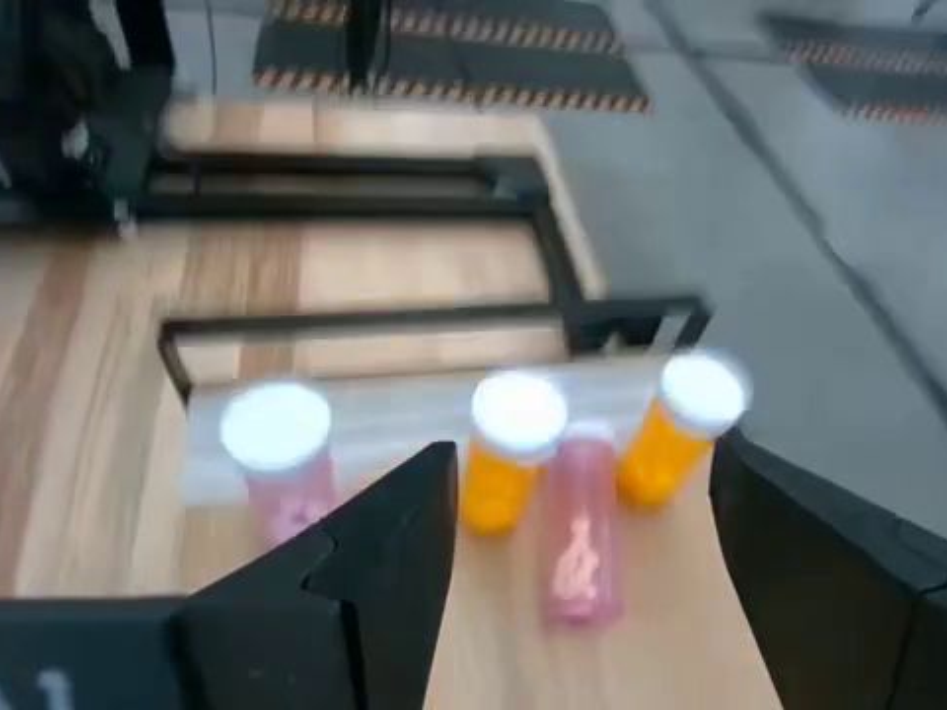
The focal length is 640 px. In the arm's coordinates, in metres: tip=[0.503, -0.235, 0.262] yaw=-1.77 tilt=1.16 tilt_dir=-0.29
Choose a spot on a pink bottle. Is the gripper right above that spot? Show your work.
Pink bottle: pixel (581, 517)
Spot straight below the gripper: (491, 676)
Gap right in the picture ≈ 0.029 m
Gap up in the picture ≈ 0.051 m
Picture right, in the arm's axes = (cos(yaw), sin(yaw)) = (cos(-1.77), sin(-1.77)) = (-0.198, -0.980)
Picture up, in the arm's axes = (-sin(yaw), cos(yaw)) = (0.980, -0.198)
Move = gap right · picture right + gap up · picture up = 0.029 · (-0.198, -0.980) + 0.051 · (0.980, -0.198) = (0.044, -0.039) m
Target = tip + move = (0.503, -0.235) + (0.044, -0.039) = (0.547, -0.274) m
Length of the move = √(0.044² + (-0.039)²) = 0.059 m
Lined up (within 0.02 m)? 0.059 ≥ 0.02, so no
